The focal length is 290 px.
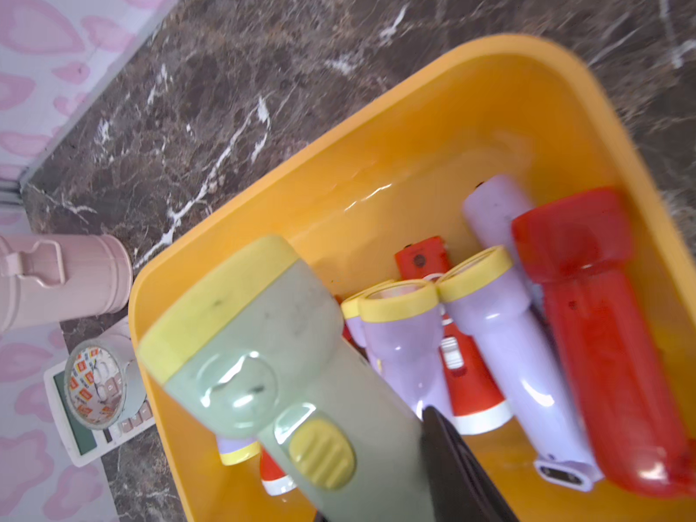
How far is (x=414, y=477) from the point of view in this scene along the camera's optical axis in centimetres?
7.2

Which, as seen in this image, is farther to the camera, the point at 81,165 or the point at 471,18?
the point at 81,165

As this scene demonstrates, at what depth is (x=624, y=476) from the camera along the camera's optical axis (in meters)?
0.128

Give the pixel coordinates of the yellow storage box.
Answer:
[489, 113]

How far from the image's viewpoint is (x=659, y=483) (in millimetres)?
121

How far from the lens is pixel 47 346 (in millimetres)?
451

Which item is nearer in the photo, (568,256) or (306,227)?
(568,256)

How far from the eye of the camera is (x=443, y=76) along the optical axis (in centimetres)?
14.3

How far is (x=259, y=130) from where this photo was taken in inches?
11.07

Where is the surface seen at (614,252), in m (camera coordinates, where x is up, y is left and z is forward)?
(0.003, -0.118, 0.125)

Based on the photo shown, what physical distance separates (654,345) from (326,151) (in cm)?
18.5

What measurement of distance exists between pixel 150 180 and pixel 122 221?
0.064m

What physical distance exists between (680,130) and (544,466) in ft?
0.749

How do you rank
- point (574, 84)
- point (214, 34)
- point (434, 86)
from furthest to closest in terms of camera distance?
point (214, 34) → point (434, 86) → point (574, 84)

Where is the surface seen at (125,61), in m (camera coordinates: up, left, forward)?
(0.221, 0.263, 0.359)

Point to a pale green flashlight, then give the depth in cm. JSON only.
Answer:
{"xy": [263, 343], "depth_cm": 6.3}

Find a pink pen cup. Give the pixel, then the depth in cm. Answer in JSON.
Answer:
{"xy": [55, 280], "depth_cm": 31.3}

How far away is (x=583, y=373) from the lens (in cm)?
13.9

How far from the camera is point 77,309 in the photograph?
1.122ft

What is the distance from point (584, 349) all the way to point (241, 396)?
6.19 inches
